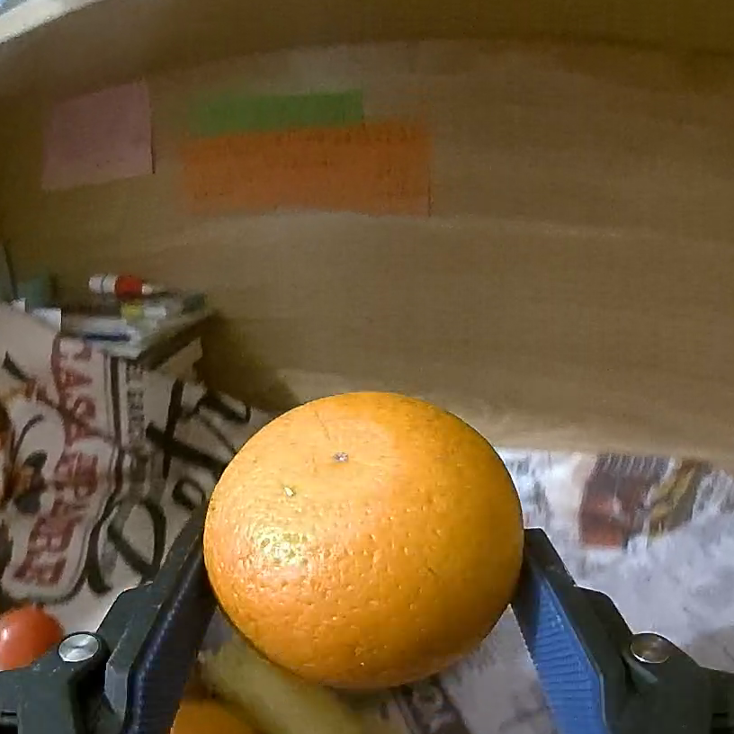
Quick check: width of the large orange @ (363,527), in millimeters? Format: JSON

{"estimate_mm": 58}

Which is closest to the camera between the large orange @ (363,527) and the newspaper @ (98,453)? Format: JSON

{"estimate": "large orange"}

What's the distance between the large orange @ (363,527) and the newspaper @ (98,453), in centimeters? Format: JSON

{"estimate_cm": 37.8}

